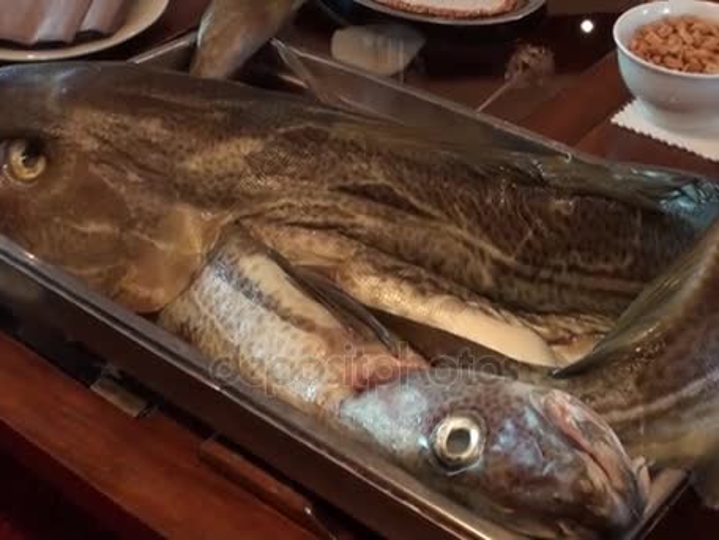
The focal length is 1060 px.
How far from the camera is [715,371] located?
0.61m

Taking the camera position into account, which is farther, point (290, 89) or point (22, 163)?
point (290, 89)

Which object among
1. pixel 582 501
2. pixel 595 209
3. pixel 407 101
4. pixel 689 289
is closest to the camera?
pixel 582 501

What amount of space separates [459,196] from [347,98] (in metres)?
0.27

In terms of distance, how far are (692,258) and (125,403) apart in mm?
415

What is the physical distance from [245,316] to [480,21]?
572 mm

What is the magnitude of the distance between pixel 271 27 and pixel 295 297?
1.34 ft

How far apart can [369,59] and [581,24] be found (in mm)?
265

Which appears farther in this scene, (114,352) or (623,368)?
(114,352)

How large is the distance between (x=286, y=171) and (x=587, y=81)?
47 cm

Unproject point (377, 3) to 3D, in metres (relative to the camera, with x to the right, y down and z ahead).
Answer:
(0.02, -0.30, 1.19)

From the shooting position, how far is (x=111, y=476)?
73cm

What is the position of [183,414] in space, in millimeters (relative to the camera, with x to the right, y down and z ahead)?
(-129, 106, 782)

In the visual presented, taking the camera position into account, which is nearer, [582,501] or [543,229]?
[582,501]

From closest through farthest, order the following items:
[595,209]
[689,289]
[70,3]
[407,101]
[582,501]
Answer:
[582,501] → [689,289] → [595,209] → [407,101] → [70,3]

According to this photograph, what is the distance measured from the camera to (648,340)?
62 cm

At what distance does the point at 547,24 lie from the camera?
1229mm

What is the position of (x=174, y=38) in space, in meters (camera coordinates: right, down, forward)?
(-0.20, -0.25, 1.15)

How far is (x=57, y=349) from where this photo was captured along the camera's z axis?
0.84m

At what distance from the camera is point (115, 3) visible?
116 cm

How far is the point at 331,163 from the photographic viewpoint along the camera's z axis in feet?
2.65

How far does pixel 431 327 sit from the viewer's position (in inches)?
27.9

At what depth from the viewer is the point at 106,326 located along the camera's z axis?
2.34 ft
